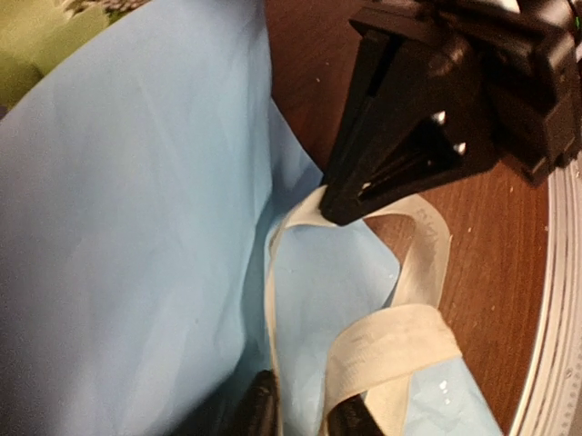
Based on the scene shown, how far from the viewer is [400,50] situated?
0.279 feet

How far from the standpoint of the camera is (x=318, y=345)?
0.425 ft

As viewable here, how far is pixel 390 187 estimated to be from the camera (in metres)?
0.12

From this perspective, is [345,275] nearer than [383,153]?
No

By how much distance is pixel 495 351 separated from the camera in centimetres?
18.8

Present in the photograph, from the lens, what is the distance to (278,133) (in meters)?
0.17

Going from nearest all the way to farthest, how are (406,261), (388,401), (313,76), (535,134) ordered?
(535,134) → (388,401) → (406,261) → (313,76)

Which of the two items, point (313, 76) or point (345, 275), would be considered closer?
point (345, 275)

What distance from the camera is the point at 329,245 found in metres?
0.15

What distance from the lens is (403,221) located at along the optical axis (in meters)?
0.19

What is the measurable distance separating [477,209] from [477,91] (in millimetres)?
164

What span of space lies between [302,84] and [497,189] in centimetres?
19.3

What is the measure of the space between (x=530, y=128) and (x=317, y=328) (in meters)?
0.12

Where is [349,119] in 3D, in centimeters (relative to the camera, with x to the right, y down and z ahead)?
(2.0, -4.1, 11.1)

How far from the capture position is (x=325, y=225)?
142 millimetres

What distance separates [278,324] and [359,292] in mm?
42

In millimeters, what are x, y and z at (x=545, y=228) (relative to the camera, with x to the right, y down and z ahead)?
(258, 1, 249)
